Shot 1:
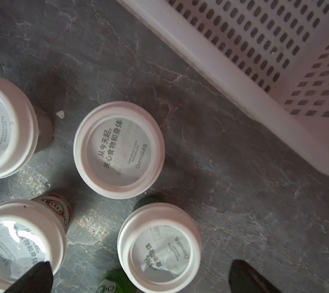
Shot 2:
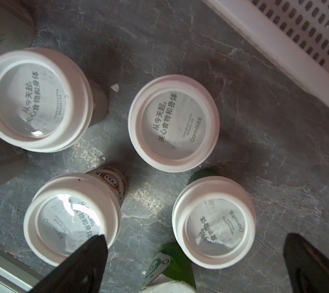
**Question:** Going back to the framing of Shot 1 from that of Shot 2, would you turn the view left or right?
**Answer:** right

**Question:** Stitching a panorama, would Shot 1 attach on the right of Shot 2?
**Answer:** yes

